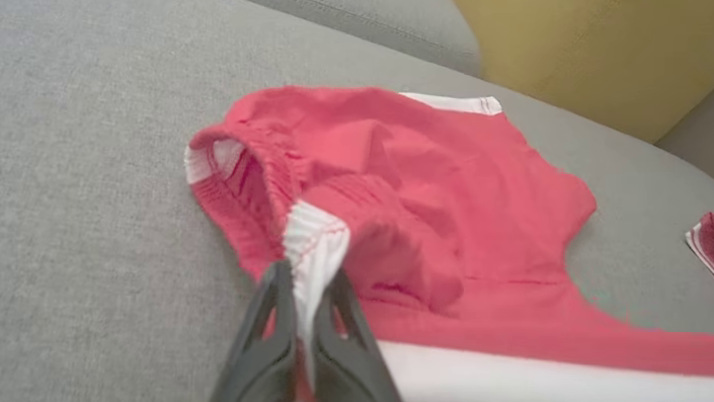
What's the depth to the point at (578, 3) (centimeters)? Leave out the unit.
70.6
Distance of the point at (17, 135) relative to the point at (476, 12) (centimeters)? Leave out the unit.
80.1
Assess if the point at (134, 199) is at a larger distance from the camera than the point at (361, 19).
No.
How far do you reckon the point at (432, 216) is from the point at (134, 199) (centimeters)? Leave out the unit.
15.8
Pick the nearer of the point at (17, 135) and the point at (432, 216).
point at (17, 135)
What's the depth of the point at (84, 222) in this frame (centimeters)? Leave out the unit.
20.1
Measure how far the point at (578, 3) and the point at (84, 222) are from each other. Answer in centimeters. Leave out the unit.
70.7
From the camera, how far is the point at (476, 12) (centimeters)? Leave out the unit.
87.4
